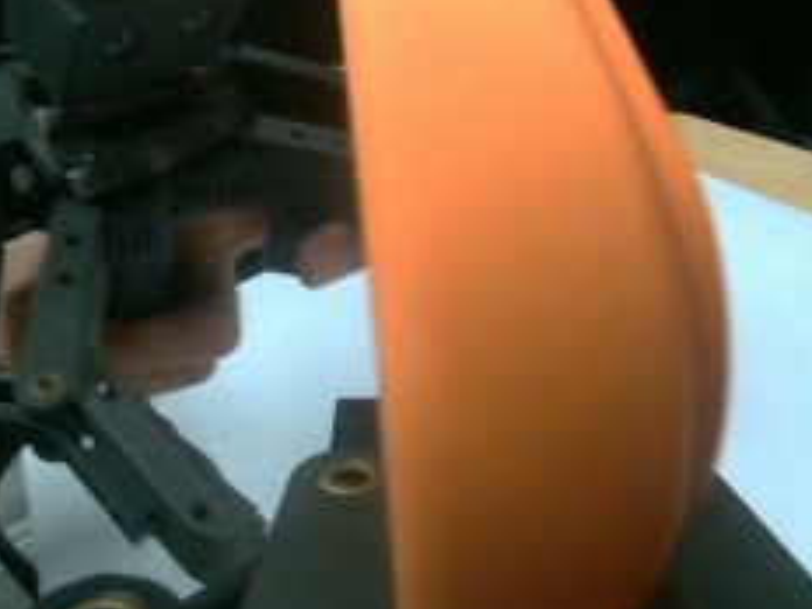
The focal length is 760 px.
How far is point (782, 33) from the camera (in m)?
1.425
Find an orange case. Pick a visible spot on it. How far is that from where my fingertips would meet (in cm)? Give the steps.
Where the fingertips would meet: at (446, 373), depth ≈ 11.2 cm
Orange case: at (533, 215), depth ≈ 4.5 cm
Ahead = object depth − fingertip depth = 4.5 − 11.2 = -6.7 cm
Right of the fingertips ≈ 0.0 cm
Down from the fingertips ≈ -1.4 cm
Distance = √(ahead² + right² + down²) = √((-6.7)² + 0.0² + (-1.4)²) = 6.8 cm
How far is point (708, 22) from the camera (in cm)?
141.5
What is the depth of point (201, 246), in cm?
19.2
